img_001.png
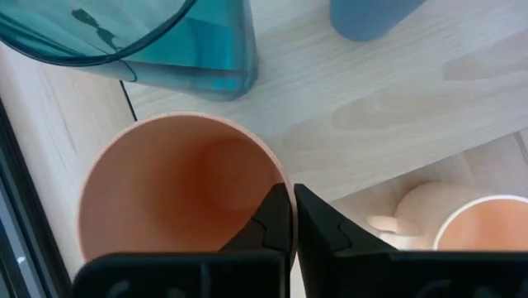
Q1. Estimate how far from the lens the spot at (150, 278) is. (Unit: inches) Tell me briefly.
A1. About 1.4 inches from the camera.

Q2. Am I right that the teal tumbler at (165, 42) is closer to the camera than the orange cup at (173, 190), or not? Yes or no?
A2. yes

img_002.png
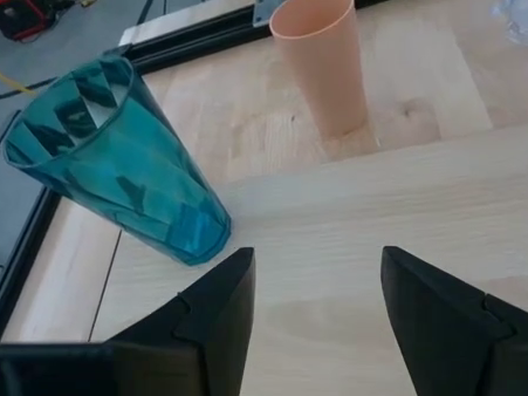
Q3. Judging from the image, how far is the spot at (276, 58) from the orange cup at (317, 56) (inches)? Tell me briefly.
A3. Roughly 9.0 inches in a straight line.

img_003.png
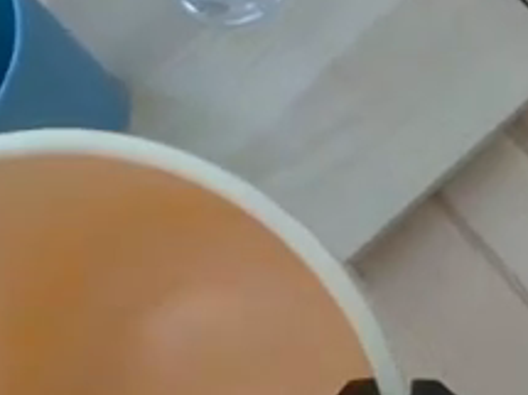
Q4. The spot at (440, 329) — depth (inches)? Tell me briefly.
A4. I'd say 14.3 inches.

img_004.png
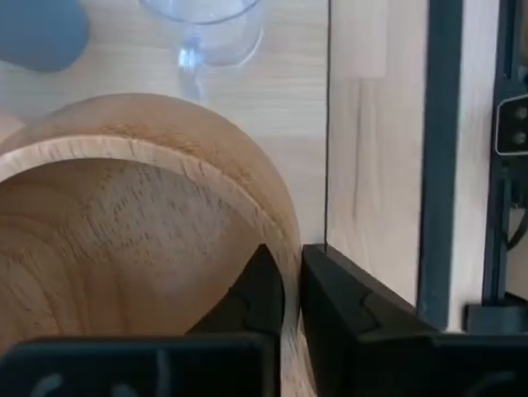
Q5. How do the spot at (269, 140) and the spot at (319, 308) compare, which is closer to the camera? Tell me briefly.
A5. I'd say the spot at (319, 308).

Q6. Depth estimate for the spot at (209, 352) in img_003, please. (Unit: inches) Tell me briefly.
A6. Close to 6.0 inches.

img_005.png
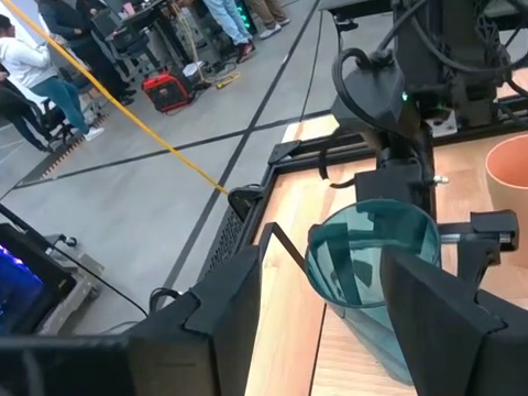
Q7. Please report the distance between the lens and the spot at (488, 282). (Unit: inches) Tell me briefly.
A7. It's 14.6 inches away.

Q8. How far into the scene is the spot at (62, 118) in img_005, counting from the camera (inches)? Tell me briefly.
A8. 179.2 inches from the camera.

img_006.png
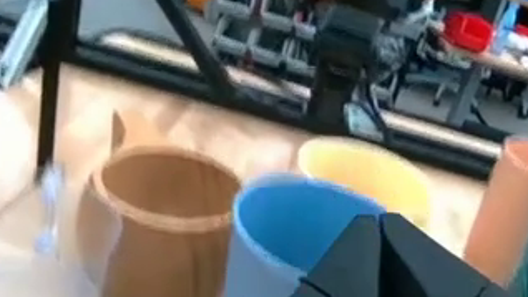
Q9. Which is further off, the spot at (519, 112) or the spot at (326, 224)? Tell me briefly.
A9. The spot at (519, 112) is further away.

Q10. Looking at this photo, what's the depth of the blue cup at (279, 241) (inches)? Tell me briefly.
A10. 10.4 inches.

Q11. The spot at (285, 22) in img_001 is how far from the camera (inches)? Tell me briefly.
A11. Looks like 9.0 inches.

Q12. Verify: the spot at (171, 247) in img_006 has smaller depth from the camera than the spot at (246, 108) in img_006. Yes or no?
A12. yes

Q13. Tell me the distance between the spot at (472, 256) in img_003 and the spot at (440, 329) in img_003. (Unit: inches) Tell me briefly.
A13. Around 1.5 inches, point to point.

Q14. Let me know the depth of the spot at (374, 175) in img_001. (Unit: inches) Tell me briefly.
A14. It's 8.7 inches away.

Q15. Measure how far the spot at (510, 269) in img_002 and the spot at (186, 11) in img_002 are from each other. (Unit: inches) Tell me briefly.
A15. Somewhere around 27.9 inches.

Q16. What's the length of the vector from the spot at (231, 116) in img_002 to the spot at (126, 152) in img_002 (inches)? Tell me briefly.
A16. Roughly 11.5 inches in a straight line.

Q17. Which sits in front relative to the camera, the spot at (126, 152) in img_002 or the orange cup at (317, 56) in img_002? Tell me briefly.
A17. The spot at (126, 152) in img_002 is the nearer one.

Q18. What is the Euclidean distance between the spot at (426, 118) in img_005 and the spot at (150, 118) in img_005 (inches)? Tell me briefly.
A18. Roughly 170.2 inches in a straight line.

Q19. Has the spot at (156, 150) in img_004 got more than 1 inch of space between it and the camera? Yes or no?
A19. yes

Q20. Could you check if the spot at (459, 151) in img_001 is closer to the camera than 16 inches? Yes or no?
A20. yes

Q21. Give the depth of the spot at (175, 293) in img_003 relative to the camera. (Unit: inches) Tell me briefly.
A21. 5.9 inches, roughly.

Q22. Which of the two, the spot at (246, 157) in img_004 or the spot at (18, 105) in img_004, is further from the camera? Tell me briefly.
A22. The spot at (18, 105) in img_004.

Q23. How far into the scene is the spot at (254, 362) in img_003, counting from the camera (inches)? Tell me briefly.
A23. I'd estimate 5.9 inches.

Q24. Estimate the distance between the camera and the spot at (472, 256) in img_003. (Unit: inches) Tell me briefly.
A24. 14.4 inches from the camera.

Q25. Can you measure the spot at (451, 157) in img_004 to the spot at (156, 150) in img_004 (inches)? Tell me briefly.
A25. approx 11.1 inches

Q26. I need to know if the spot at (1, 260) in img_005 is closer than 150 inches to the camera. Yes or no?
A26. yes

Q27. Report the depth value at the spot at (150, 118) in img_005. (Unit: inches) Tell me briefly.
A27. Close to 170.3 inches.

